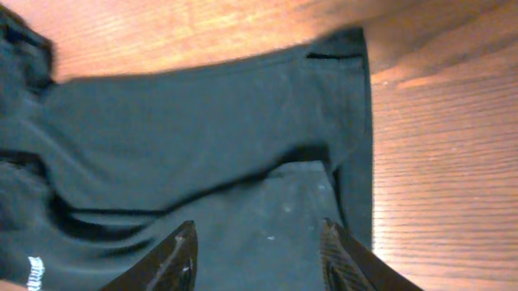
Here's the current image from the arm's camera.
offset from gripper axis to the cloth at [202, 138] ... 0.054 m left, then 0.031 m down
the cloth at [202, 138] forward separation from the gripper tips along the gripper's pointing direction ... 0.166 m
